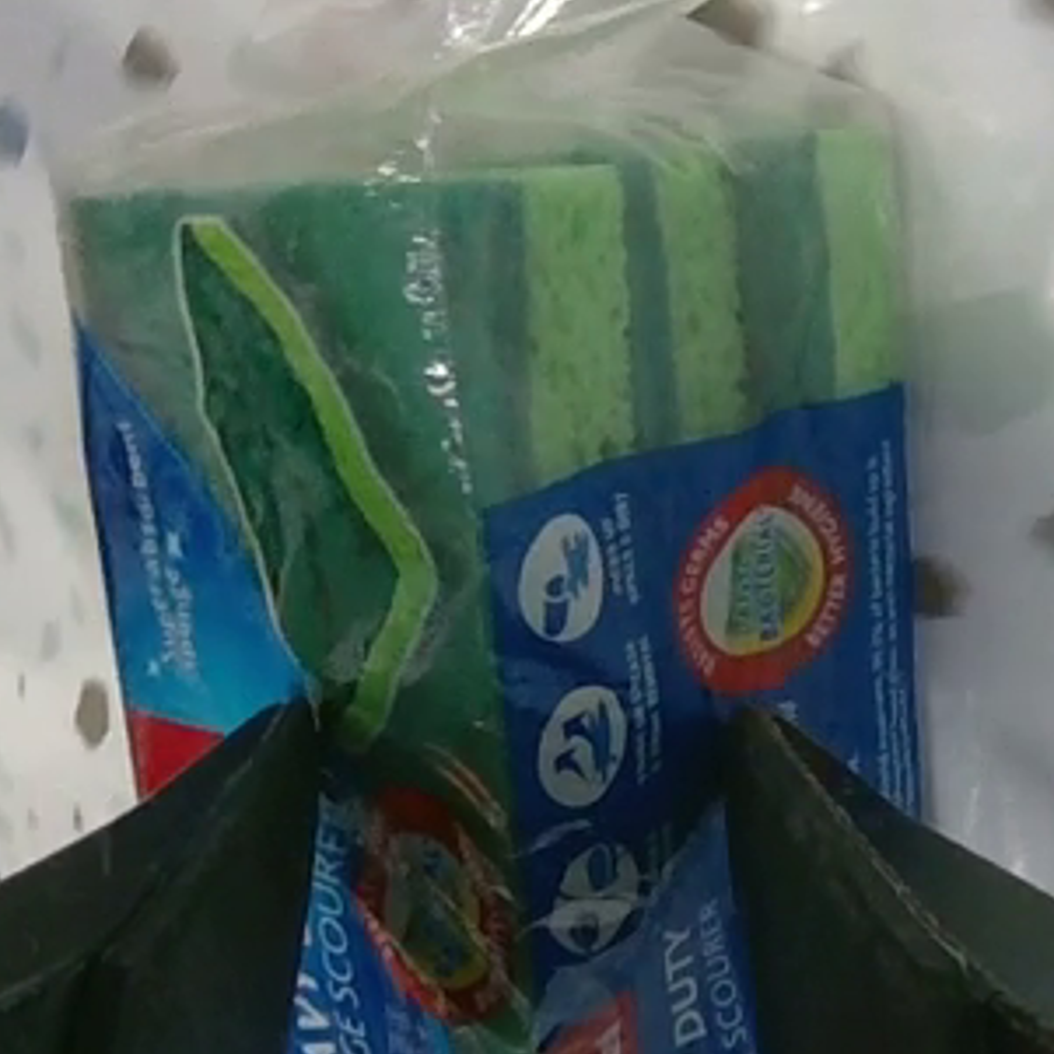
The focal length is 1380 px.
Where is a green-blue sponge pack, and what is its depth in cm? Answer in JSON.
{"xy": [491, 341], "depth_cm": 11.6}
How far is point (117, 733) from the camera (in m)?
0.304
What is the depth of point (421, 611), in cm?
12.5
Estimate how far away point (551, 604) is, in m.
0.123
